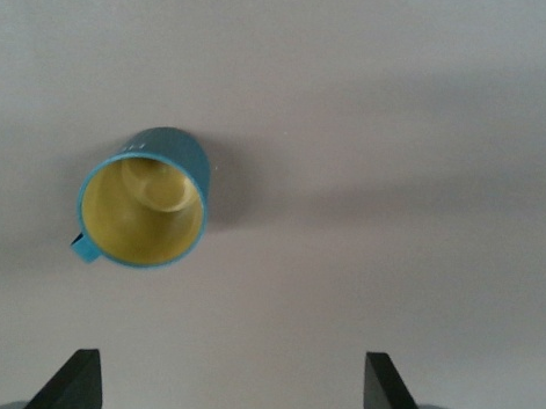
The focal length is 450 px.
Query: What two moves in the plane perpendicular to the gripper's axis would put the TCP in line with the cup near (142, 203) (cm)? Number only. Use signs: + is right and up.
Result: -9.4, 3.0
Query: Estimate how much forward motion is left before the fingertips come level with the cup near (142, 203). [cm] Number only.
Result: 22.5
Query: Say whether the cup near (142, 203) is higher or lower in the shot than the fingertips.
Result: higher
